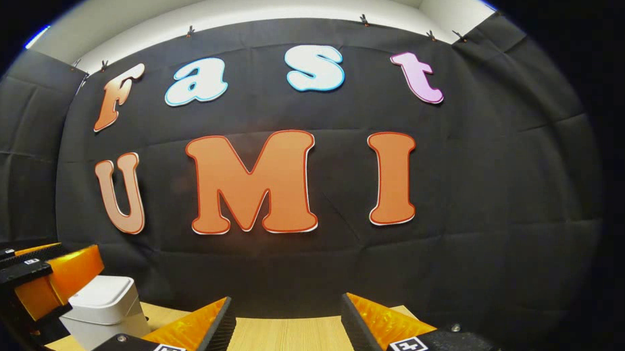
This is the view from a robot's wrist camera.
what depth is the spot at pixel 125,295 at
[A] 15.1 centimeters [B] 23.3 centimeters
B

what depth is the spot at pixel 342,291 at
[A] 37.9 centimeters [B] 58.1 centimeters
B

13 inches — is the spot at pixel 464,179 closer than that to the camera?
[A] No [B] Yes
A

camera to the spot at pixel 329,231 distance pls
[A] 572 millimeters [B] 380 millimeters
A

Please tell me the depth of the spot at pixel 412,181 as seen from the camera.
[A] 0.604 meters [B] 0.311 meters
A

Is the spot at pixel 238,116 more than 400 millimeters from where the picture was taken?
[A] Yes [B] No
A

